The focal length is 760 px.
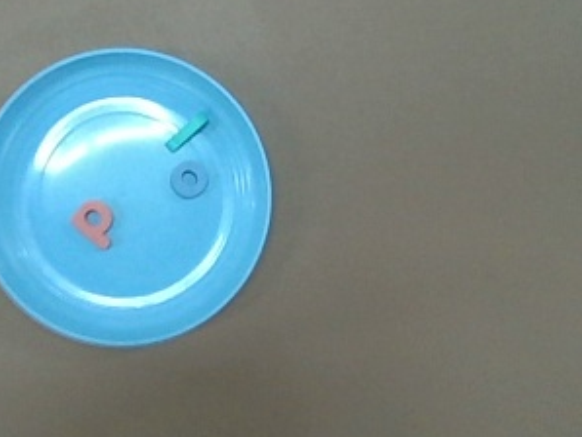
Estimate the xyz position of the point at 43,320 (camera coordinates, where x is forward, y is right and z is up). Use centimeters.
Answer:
(48.7, -16.4, -6.8)

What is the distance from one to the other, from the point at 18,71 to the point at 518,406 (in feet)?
1.402

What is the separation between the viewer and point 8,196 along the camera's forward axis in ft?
1.602

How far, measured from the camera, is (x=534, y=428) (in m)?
0.576

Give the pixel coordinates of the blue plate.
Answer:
[22, 258]

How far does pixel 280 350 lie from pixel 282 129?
0.509 ft

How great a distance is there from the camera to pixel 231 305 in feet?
1.741

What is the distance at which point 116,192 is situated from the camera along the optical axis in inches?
19.97

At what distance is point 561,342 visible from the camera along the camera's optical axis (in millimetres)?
579

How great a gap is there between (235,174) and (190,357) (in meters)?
0.132

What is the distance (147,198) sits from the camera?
1.678 feet

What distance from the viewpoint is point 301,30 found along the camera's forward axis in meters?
0.537

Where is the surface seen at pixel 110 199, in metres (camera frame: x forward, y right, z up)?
(0.506, -0.124, 0.013)

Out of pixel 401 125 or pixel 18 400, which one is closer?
pixel 18 400

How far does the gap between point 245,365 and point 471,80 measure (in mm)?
259

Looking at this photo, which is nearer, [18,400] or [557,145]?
[18,400]

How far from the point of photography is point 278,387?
1.766ft
